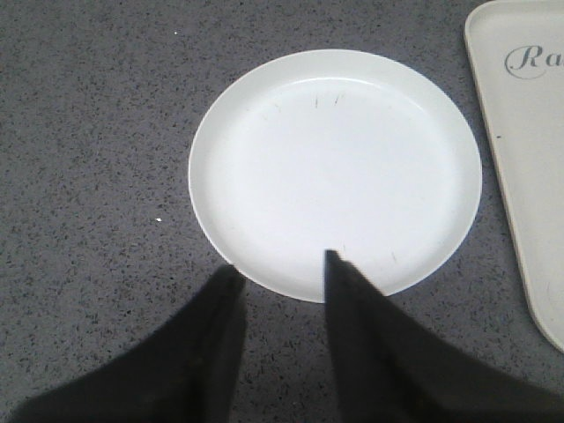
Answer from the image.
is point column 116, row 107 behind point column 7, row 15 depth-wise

Nope

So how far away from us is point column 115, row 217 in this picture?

Roughly 29.0 cm

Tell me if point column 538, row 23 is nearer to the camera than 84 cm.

Yep

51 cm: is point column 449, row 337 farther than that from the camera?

Nope

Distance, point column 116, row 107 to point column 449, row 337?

Roughly 27.9 cm

